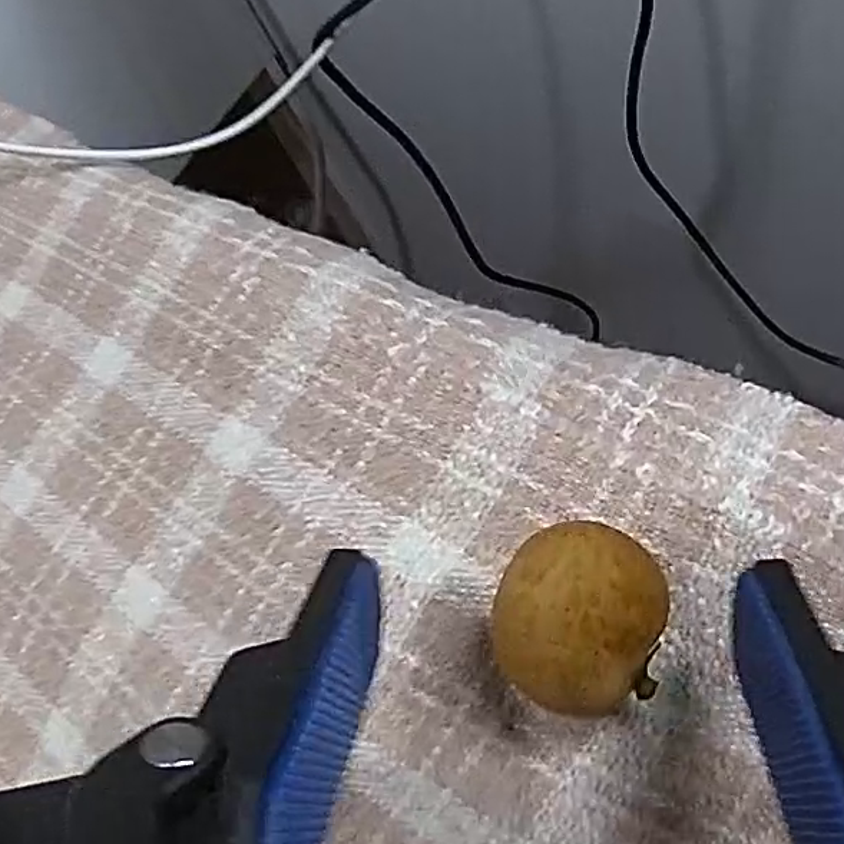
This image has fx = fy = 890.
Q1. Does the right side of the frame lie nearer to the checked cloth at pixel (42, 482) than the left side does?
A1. No

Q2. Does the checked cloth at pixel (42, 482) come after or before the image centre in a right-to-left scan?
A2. After

